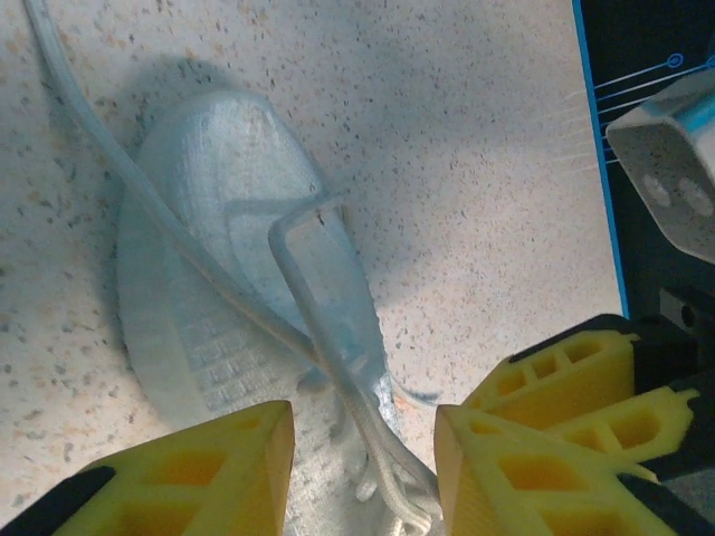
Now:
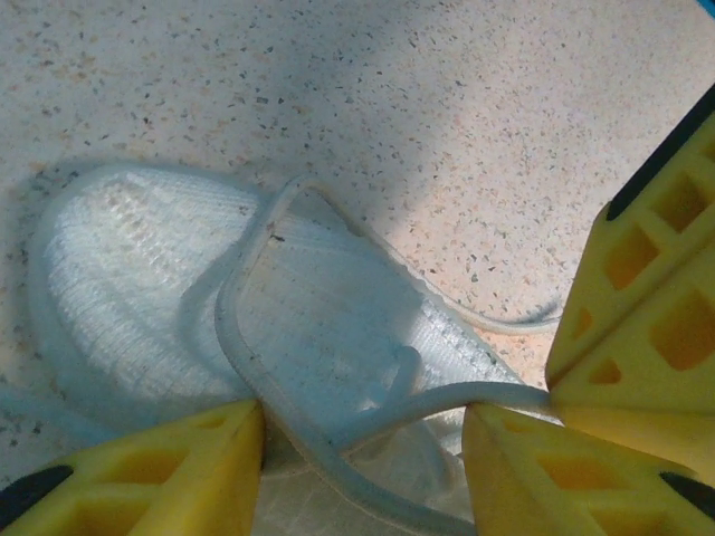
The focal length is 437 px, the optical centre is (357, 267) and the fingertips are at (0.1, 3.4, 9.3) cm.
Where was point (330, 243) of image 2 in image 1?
[346, 249]
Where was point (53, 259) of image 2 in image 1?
[195, 124]
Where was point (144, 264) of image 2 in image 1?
[238, 172]
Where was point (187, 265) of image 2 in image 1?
[258, 193]
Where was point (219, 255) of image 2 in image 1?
[279, 202]
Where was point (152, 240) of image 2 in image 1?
[252, 162]
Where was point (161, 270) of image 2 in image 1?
[243, 184]
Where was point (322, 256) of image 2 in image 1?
[339, 253]
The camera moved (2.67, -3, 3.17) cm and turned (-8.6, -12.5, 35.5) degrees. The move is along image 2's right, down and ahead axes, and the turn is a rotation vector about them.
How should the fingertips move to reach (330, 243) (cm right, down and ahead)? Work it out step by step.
Same point in image 1: (346, 249)
Lens distortion: small
With the camera's turn undone = (346, 249) rotated by (8.6, 12.5, -35.5) degrees = (408, 166)
Shift in x = 408 − 330 = 78 px
Pixels from centre = 408 − 357 = 51 px
Depth = (focal length × move right − pixels from centre × move ahead) ÷ shift = (437 × 2.67 − 51 × 3.17) ÷ 78 = (1166.79 − 161.67) ÷ 78 = 1005.12 ÷ 78 = 12.9 cm
Right of the camera = (x − centre x) × depth ÷ focal length = (330 − 357) × 12.9 ÷ 437 = -0.8 cm
Down from the camera = (y − centre y) × depth ÷ focal length = (243 − 267) × 12.9 ÷ 437 = -0.7 cm
From the fingertips = (right, down, depth) − fingertips = (-0.8, -0.7, 12.9) − (0.1, 3.4, 9.3) = (-0.9, -4.1, 3.6) cm
Would closing now pinch that exact spot? no
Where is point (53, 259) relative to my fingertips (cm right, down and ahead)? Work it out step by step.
Same point in image 1: (195, 124)
Lens distortion: small
With the camera's turn undone = (195, 124) rotated by (8.6, 12.5, -35.5) degrees = (218, 157)
Shift in x = 218 − 53 = 165 px
Pixels from centre = 218 − 357 = -139 px
Depth = (focal length × move right − pixels from centre × move ahead) ÷ shift = (437 × 2.67 − (-139) × 3.17) ÷ 165 = (1166.79 − (-440.63)) ÷ 165 = 1607.42 ÷ 165 = 9.7 cm
Right of the camera = (x − centre x) × depth ÷ focal length = (53 − 357) × 9.7 ÷ 437 = -6.7 cm
Down from the camera = (y − centre y) × depth ÷ focal length = (259 − 267) × 9.7 ÷ 437 = -0.2 cm
From the fingertips = (right, down, depth) − fingertips = (-6.7, -0.2, 9.7) − (0.1, 3.4, 9.3) = (-6.8, -3.6, 0.4) cm
Would closing now pinch that exact spot? no
